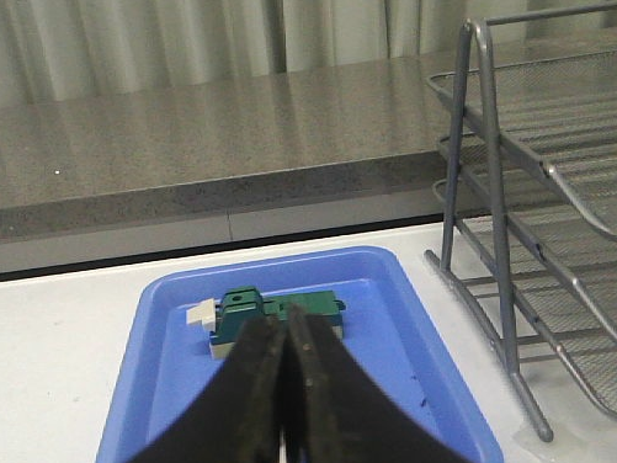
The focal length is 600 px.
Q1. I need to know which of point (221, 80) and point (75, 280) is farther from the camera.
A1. point (221, 80)

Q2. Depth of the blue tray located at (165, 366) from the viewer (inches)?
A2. 21.5

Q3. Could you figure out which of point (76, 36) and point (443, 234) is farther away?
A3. point (76, 36)

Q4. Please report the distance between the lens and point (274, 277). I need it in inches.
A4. 25.2

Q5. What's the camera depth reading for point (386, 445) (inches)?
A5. 2.8

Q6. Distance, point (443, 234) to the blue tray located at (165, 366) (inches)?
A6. 11.8

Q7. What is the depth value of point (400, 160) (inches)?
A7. 28.2

